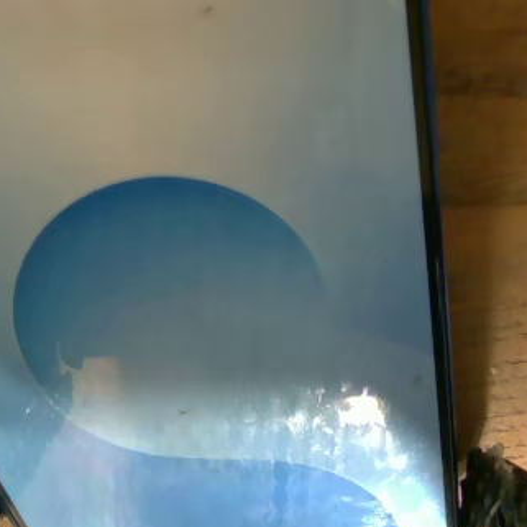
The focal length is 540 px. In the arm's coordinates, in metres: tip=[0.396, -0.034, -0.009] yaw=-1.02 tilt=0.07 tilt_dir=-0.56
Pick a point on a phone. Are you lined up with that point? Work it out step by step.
Phone: at (122, 179)
Going straight down, the gripper lands at: (228, 484)
Error right in the picture ≈ -0.015 m
Error up in the picture ≈ 0.055 m
Picture right, in the arm's axes = (cos(yaw), sin(yaw)) = (cos(-1.02), sin(-1.02)) = (0.523, -0.852)
Picture up, in the arm's axes = (-sin(yaw), cos(yaw)) = (0.852, 0.523)
Move = error right × picture right + error up × picture up = -0.015 × (0.523, -0.852) + 0.055 × (0.852, 0.523) = (0.039, 0.042) m
Target = tip + move = (0.396, -0.034) + (0.039, 0.042) = (0.435, 0.008) m
Distance to move = √(0.039² + 0.042²) = 0.057 m
Lined up (within 0.02 m)? 0.057 ≥ 0.02, so no
